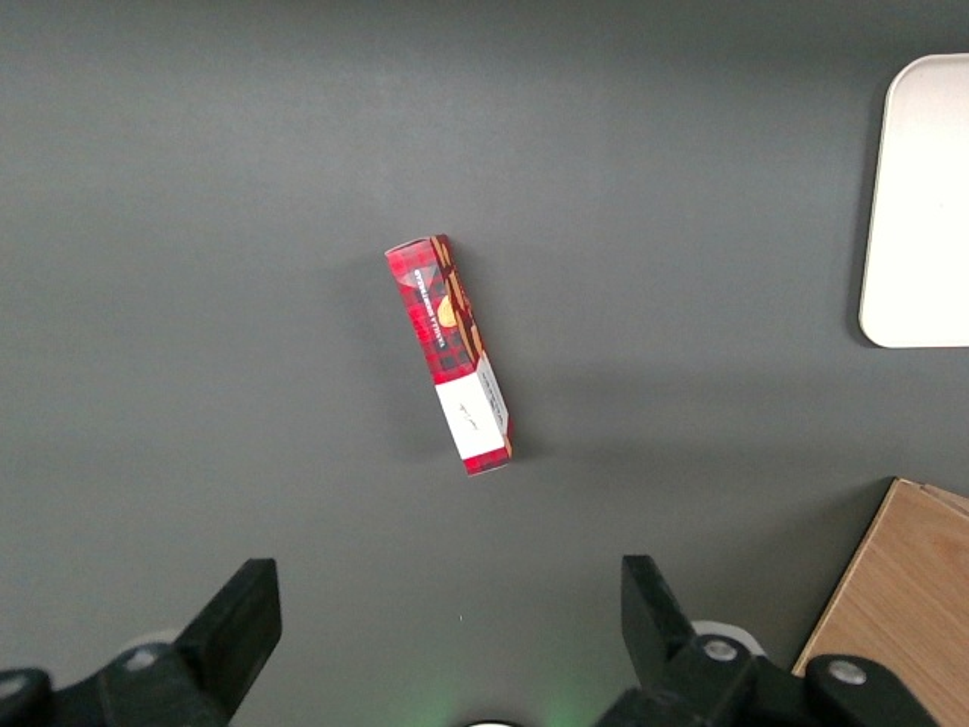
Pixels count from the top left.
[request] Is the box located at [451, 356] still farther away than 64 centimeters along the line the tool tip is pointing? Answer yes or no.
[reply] no
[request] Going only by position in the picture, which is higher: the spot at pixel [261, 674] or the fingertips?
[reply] the fingertips
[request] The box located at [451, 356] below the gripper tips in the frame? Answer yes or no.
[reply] no
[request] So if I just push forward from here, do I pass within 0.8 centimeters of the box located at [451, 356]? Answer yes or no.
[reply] no
